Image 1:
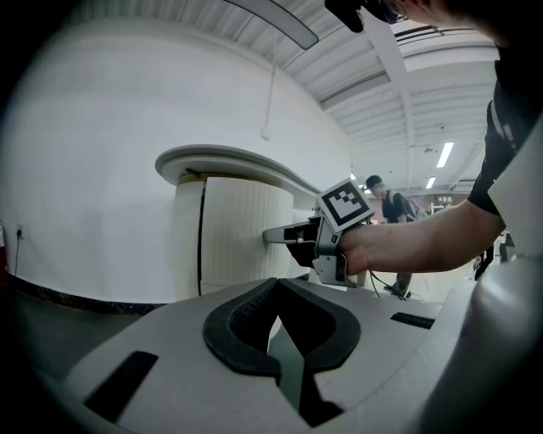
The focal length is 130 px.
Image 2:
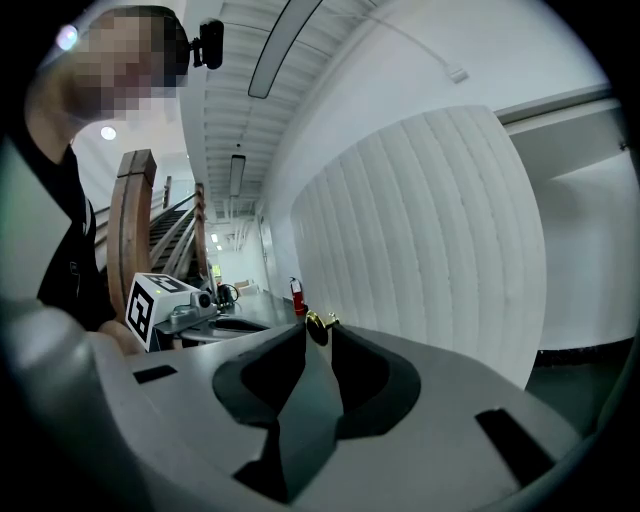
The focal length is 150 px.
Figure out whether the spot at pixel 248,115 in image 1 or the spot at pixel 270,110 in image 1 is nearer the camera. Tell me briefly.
It looks like the spot at pixel 248,115 in image 1 is nearer.
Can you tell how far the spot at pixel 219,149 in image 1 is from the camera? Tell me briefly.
Approximately 23.6 cm.
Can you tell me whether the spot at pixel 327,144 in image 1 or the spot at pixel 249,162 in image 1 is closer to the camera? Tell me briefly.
The spot at pixel 249,162 in image 1 is closest.
